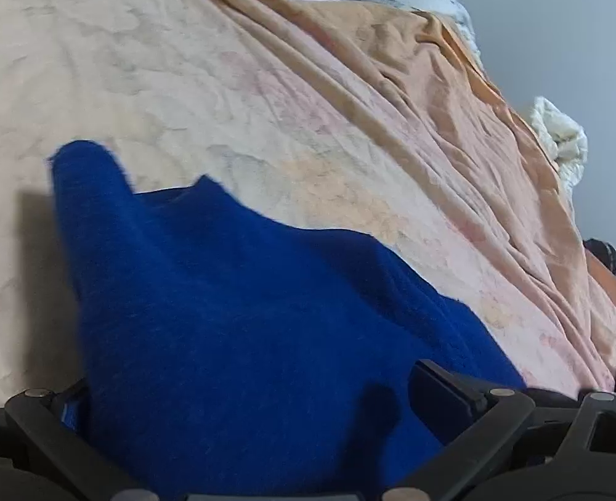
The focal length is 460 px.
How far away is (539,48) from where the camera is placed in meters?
1.736

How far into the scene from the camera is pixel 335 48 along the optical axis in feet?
1.725

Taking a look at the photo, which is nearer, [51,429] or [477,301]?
[51,429]

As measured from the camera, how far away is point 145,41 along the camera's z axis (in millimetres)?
306

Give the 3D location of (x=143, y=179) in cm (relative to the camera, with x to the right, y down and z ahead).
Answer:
(-7.8, -3.4, 20.8)

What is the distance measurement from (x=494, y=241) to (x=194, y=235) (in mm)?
344

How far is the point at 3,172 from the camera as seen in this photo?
0.156m

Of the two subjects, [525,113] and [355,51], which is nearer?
[355,51]

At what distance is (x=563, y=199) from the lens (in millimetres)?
616

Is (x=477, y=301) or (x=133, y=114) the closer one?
(x=133, y=114)

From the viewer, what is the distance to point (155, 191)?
19.8 centimetres

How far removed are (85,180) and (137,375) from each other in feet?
0.240

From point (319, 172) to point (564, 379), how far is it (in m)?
0.296

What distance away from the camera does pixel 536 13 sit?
172.8 cm

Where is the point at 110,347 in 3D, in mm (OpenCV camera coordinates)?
(-48, 24, 104)

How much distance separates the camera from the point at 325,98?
0.442m

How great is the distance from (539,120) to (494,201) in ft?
1.072

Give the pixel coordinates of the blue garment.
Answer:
(228, 313)
